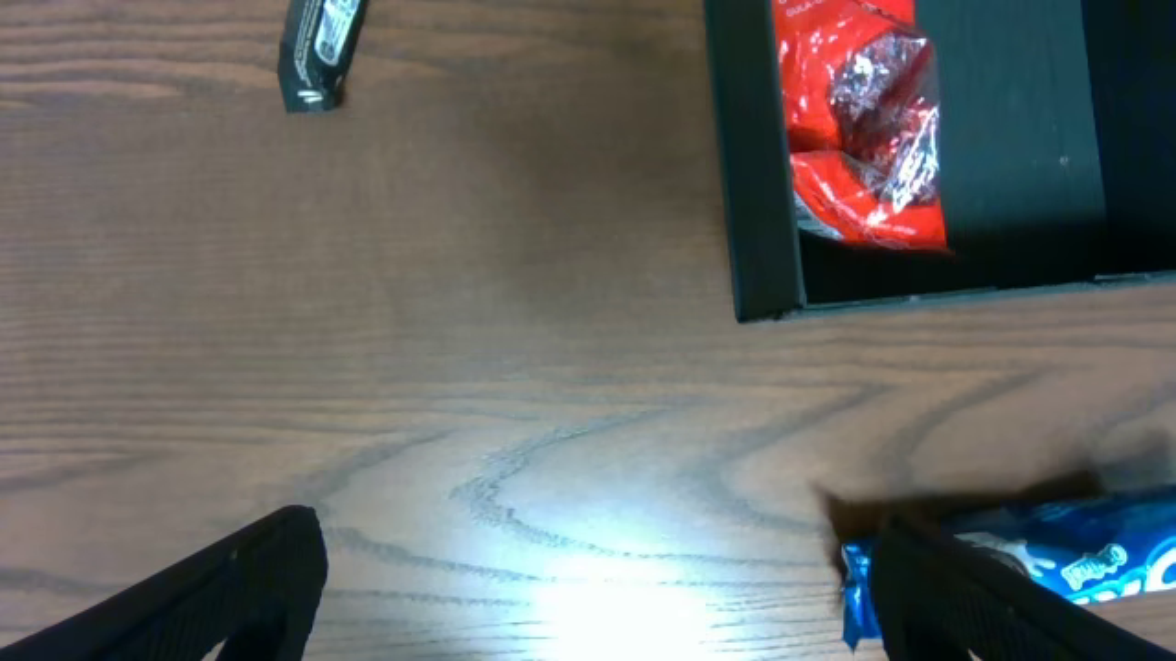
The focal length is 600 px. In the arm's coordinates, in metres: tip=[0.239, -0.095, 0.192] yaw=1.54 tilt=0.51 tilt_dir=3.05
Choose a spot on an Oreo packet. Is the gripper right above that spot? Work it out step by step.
Oreo packet: pixel (320, 35)
Going straight down, the gripper lands at: (575, 422)
Gap right in the picture ≈ -0.123 m
Gap up in the picture ≈ 0.182 m
Picture right, in the arm's axes = (cos(yaw), sin(yaw)) = (cos(1.54), sin(1.54)) = (0.031, 1.000)
Picture up, in the arm's axes = (-sin(yaw), cos(yaw)) = (-1.000, 0.031)
Move = gap right * picture right + gap up * picture up = -0.123 * (0.031, 1.000) + 0.182 * (-1.000, 0.031) = (-0.186, -0.117) m
New position = tip + move = (0.239, -0.095) + (-0.186, -0.117) = (0.053, -0.212) m
Distance to move = sqrt((-0.186)^2 + (-0.117)^2) = 0.220 m
Lined up (within 0.02 m)? 0.220 >= 0.02, so no
